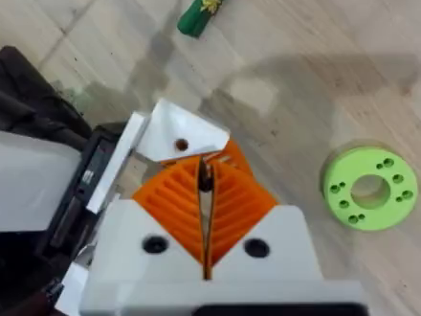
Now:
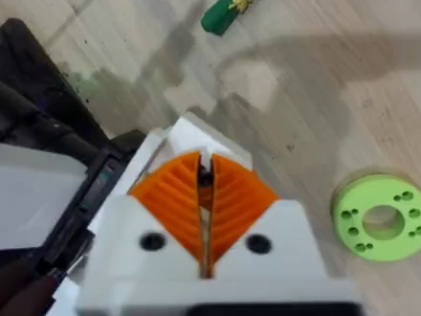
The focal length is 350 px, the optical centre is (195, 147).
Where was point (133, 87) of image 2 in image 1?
[123, 95]
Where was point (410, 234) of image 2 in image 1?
[397, 199]
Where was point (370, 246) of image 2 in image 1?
[362, 217]
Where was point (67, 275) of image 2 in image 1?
[73, 260]
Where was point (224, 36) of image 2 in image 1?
[200, 37]
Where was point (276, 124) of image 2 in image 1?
[259, 113]
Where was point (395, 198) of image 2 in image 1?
[378, 167]
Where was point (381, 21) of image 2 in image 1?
[340, 6]
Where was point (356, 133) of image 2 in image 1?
[333, 111]
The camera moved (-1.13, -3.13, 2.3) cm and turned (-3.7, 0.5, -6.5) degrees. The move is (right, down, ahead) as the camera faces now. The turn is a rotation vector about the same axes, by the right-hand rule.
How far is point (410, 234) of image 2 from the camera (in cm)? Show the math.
Same point in image 1: (397, 199)
Lens distortion: small
Without the rotation = (397, 199) rotated by (3.7, -0.5, 6.5) degrees = (385, 198)
Shift in y = 198 - 234 = -36 px
Pixels from centre = 198 - 147 = 51 px
Depth = (focal length * move down - pixels from centre * move ahead) / shift = (350 * (-3.13) - 51 * 2.3) / (-36) = (-1095.5 - 117.3) / (-36) = -1212.8 / (-36) = 33.7 cm
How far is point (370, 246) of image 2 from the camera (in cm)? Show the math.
Same point in image 1: (362, 217)
Lens distortion: small
Without the rotation = (362, 217) rotated by (3.7, -0.5, 6.5) degrees = (349, 211)
Shift in y = 211 - 246 = -35 px
Pixels from centre = 211 - 147 = 64 px
Depth = (focal length * move down - pixels from centre * move ahead) / shift = (350 * (-3.13) - 64 * 2.3) / (-35) = (-1095.5 - 147.2) / (-35) = -1242.7 / (-35) = 35.5 cm
